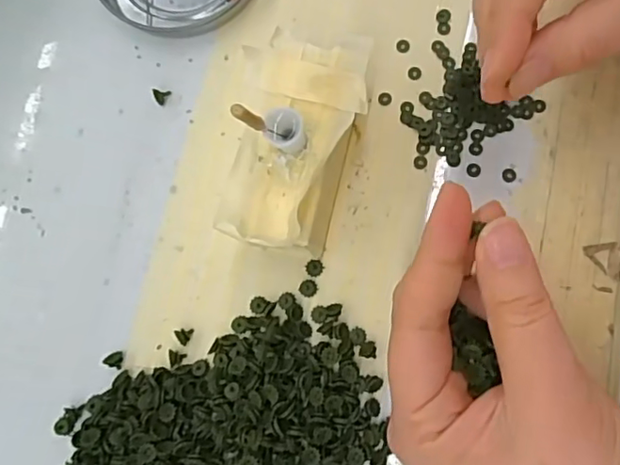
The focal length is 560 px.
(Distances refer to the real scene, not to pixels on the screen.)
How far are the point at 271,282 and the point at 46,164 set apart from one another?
11.5cm

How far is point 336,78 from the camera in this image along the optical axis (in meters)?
0.215

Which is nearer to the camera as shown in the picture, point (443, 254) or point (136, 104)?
point (443, 254)

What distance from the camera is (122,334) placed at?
9.90 inches

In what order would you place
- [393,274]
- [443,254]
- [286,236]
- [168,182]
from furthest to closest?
[168,182] → [393,274] → [286,236] → [443,254]

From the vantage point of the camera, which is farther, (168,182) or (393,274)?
(168,182)

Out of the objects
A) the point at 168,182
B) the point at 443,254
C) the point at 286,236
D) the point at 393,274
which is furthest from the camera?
the point at 168,182

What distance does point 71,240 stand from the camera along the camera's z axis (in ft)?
0.859

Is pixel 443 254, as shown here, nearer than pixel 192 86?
Yes

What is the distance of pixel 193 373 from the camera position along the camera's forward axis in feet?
0.786

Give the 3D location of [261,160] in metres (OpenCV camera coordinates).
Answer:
(-0.017, -0.028, 0.218)

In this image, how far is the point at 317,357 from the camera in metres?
0.228

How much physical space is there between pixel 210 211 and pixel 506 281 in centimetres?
13.8

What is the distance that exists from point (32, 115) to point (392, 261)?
176 mm

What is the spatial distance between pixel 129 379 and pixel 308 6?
179 mm

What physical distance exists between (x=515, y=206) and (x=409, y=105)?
6.4cm

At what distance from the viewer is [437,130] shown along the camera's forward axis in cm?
23.7

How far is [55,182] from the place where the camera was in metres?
0.268

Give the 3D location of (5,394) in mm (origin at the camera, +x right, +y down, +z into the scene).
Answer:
(-122, 66, 258)

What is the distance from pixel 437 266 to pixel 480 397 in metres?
0.044

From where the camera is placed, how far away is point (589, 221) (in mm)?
220

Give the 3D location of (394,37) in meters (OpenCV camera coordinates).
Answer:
(0.039, -0.089, 0.248)

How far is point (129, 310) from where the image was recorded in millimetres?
253
